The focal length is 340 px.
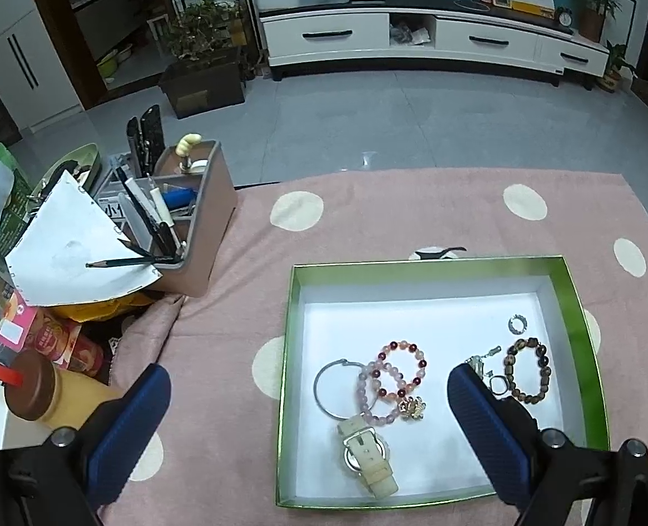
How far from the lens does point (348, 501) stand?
0.758 feet

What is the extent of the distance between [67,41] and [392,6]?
2076 mm

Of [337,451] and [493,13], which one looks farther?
[493,13]

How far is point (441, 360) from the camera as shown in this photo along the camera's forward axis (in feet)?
1.04

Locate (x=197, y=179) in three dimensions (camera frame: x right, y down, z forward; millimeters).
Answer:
(-148, -99, 375)

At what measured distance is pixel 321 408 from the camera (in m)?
0.30

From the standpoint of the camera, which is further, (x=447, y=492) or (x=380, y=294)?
(x=380, y=294)

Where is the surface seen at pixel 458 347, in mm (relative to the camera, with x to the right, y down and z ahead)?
(137, 85, 321)

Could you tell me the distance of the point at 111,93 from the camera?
1949 millimetres

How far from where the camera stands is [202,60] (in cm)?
141.0

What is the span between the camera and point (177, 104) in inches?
56.79

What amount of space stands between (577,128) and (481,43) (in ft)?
2.13

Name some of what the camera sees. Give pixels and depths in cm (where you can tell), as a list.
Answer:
- brown bead bracelet [527,370]
- green-walled box [424,268]: 30.4 cm
- silver bangle [327,389]
- brown organizer box [193,222]: 34.7 cm
- brown-lidded cup [35,389]: 18.1 cm
- cream watch [371,458]: 22.2 cm

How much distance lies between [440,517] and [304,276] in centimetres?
26.4

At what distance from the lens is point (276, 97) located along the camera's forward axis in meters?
1.51

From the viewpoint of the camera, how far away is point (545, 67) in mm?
1400

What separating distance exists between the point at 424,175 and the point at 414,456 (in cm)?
36.0
